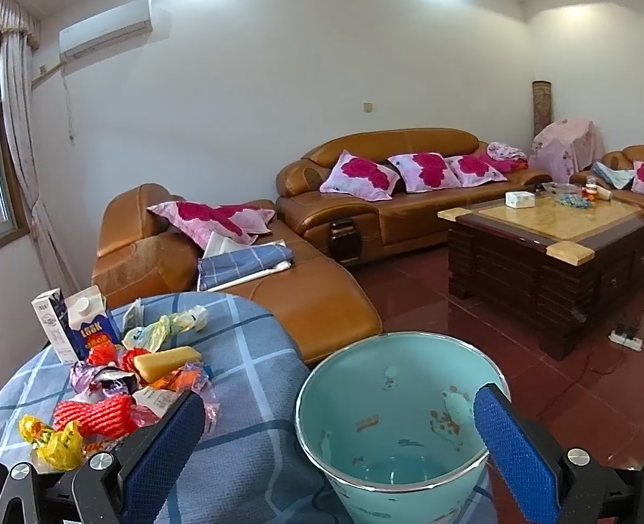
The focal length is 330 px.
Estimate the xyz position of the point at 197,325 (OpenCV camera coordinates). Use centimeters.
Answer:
(-19.1, 9.4, 47.6)

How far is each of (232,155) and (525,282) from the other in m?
2.303

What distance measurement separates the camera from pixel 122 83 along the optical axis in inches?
82.17

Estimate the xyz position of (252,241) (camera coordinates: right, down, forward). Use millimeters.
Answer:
(-388, -120, 1846)

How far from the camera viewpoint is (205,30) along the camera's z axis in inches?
86.29

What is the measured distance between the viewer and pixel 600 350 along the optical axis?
98.6 cm

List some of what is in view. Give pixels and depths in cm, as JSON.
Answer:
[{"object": "pale turquoise plastic bin", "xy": [397, 450], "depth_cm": 44.7}]

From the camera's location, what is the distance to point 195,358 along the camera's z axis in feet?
1.299

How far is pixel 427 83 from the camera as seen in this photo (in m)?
2.949

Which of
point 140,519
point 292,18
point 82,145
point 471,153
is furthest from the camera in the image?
point 471,153

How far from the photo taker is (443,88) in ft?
9.903

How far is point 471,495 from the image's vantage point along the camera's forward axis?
353mm

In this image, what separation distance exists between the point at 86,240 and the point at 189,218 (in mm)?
1531

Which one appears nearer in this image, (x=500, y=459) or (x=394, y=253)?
(x=500, y=459)

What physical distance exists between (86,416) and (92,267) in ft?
8.845

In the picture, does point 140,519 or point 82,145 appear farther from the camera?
point 82,145

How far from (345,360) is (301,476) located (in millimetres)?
156

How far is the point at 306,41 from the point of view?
8.169ft
